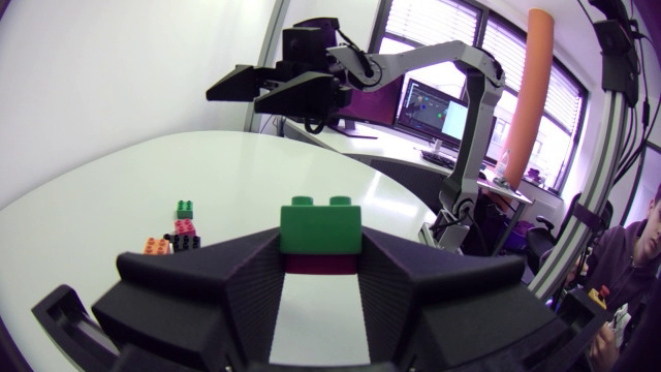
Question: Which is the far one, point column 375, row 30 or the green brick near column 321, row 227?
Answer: point column 375, row 30

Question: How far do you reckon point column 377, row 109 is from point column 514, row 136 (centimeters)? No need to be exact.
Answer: 132 cm

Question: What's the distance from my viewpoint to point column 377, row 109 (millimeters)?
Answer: 1484 mm

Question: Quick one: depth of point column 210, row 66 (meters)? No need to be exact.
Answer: 0.87 m

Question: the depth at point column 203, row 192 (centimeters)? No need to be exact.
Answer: 48 cm

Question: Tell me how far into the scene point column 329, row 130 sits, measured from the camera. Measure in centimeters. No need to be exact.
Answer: 144 cm

